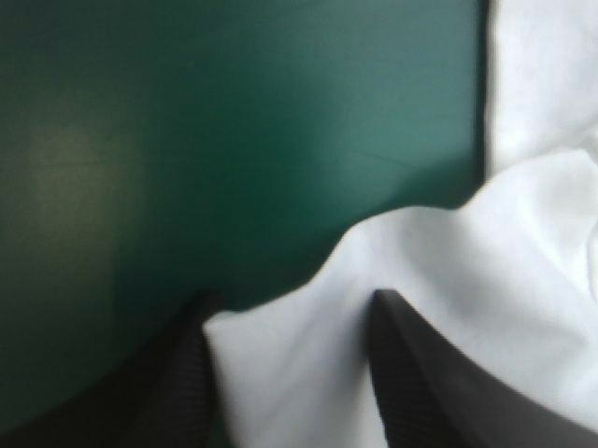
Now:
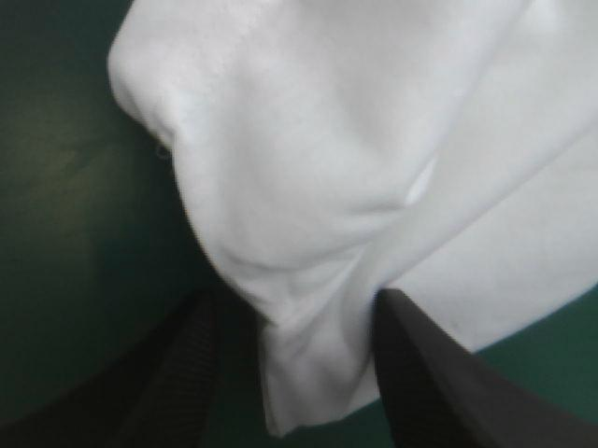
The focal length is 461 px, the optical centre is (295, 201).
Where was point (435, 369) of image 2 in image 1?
on the gripper
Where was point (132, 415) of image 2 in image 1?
on the gripper
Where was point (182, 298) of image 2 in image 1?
on the gripper
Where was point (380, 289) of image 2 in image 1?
on the gripper
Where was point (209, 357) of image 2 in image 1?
on the gripper
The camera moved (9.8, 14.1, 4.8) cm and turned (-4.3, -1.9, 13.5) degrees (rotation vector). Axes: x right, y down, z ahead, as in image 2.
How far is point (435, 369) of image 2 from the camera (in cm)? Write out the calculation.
Match in image 1: it moves with the camera, so can't triangulate
Estimated depth ≈ 8.0 cm
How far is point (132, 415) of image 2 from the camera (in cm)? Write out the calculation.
Match in image 1: it moves with the camera, so can't triangulate
Estimated depth ≈ 6.6 cm
